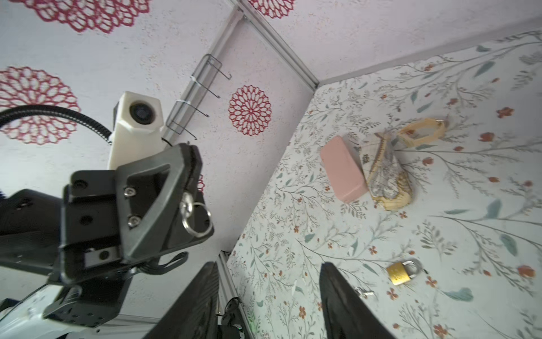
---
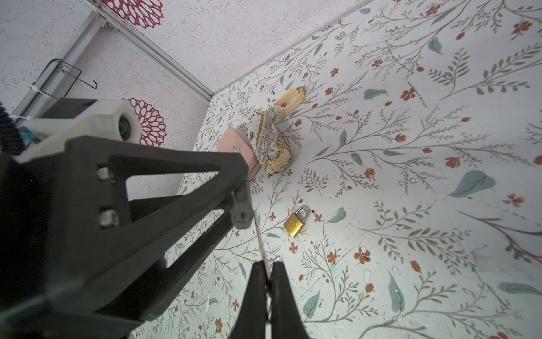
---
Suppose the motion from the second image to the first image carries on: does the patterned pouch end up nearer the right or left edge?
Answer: Right.
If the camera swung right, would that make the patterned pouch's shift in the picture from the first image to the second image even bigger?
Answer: Yes.
